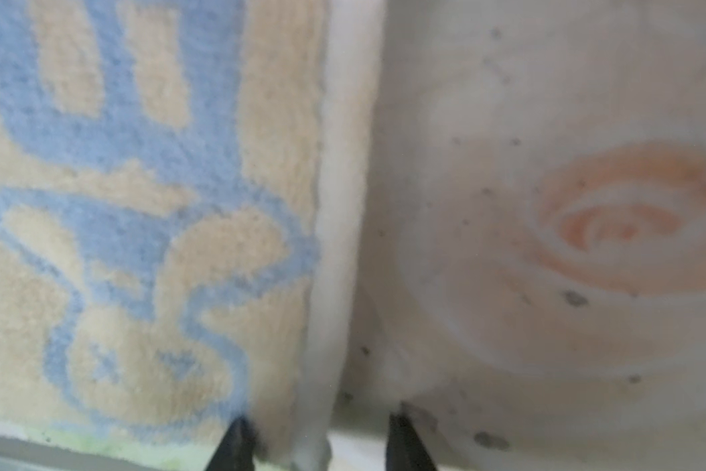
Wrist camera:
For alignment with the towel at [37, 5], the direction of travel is left.
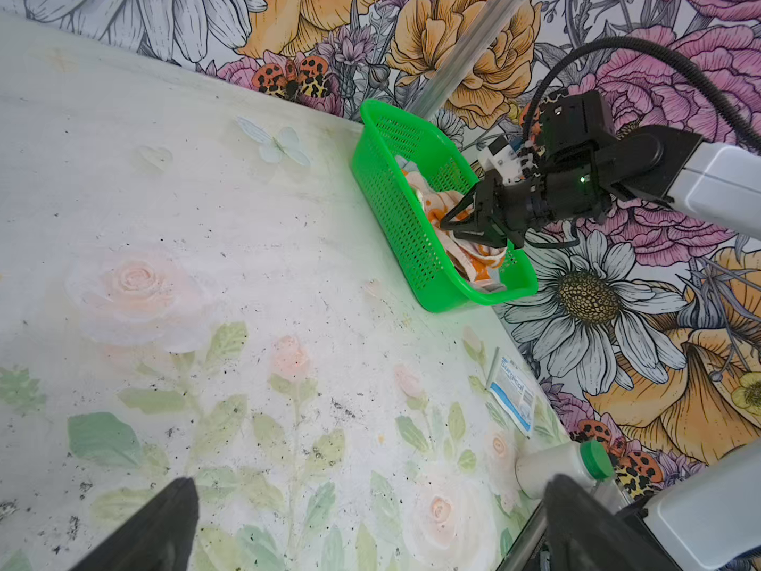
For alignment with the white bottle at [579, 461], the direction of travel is right.
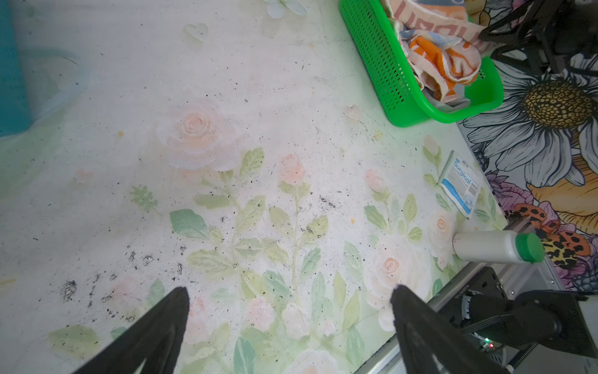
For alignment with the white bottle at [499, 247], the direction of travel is right.
